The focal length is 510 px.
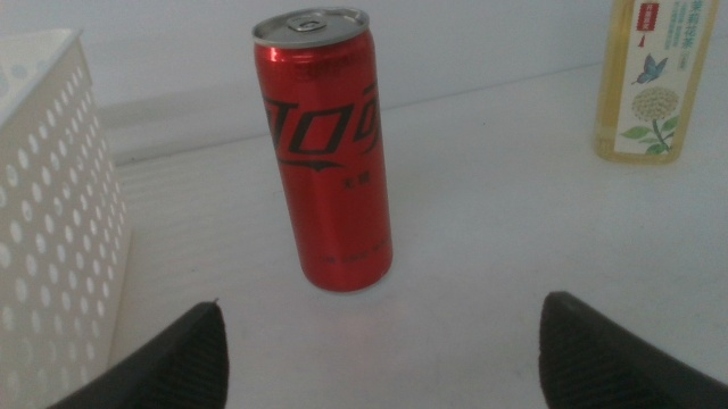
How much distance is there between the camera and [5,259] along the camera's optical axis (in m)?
0.184

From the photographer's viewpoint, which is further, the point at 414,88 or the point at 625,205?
the point at 414,88

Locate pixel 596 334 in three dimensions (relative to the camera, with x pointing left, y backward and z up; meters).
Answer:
(-0.041, -0.094, -0.023)

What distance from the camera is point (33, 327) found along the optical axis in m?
0.198

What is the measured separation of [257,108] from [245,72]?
0.123ft

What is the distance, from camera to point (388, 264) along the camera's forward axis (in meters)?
0.302

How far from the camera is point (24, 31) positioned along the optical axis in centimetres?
40.7

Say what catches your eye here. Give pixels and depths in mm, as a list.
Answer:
- slim red soda can [328, 148]: 232 mm
- white perforated dustbin [51, 227]: 229 mm
- yellow juice bottle [658, 78]: 347 mm

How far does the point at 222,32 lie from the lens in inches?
17.80

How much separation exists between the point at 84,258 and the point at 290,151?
12.4 cm

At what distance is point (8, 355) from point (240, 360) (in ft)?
0.372

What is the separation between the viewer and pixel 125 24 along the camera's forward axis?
0.427 meters

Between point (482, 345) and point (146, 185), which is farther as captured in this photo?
point (146, 185)

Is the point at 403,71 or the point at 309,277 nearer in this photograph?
the point at 309,277

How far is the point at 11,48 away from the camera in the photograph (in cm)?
32.4

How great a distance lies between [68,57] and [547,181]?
0.320 metres

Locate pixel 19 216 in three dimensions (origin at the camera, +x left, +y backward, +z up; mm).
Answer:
(136, -200, -4)

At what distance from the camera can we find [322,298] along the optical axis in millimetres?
304
